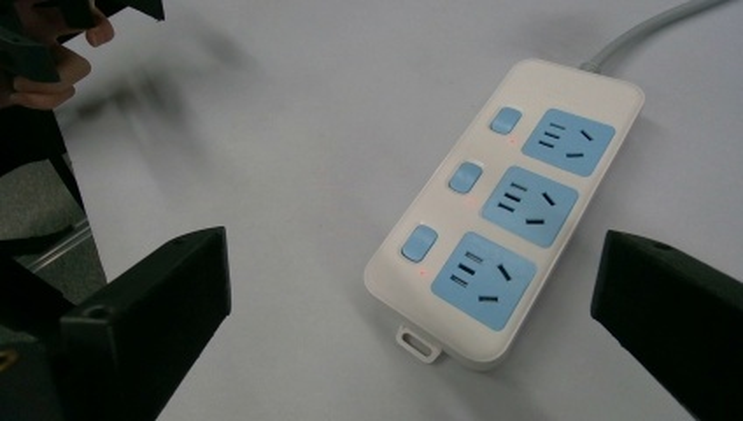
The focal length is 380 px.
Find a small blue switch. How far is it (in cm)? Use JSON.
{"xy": [465, 178], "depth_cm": 19.0}
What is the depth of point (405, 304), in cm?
16.5
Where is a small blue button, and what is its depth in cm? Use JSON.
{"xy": [421, 241], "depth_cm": 17.8}
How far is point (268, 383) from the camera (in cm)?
19.1
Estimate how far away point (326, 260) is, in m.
0.218
